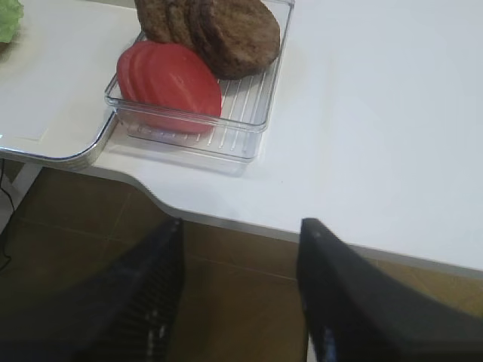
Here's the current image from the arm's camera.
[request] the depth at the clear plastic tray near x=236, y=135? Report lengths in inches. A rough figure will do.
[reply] 14 inches.
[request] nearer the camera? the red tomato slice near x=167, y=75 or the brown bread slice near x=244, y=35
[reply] The red tomato slice.
